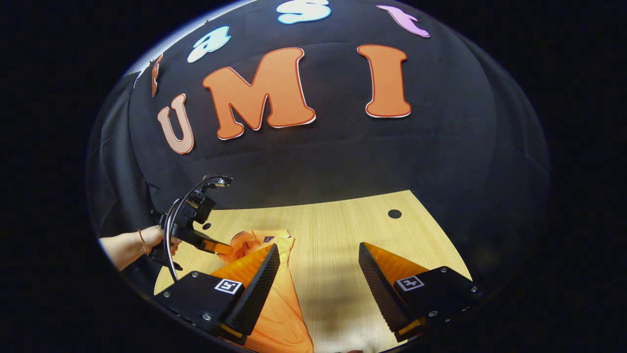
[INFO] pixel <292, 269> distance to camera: 40 centimetres
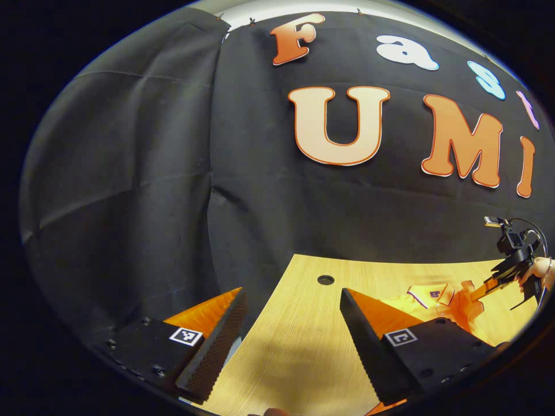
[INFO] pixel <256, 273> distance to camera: 74 centimetres
